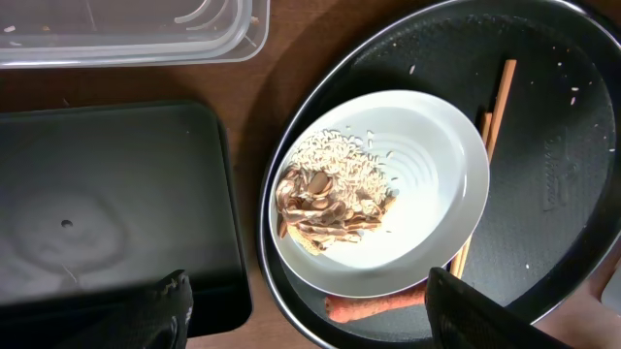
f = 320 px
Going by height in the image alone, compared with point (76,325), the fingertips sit higher.
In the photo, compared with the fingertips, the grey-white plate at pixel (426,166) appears higher.
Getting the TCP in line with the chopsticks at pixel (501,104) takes 6.1 inches to the right and 0.4 inches up.
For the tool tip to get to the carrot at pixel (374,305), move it 2.3 inches to the right, 6.5 inches down and 5.4 inches forward.
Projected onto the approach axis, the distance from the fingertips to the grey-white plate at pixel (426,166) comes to 6.8 inches.
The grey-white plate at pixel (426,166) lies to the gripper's right.
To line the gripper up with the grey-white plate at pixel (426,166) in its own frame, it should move 3.8 inches to the right and 1.5 inches down.
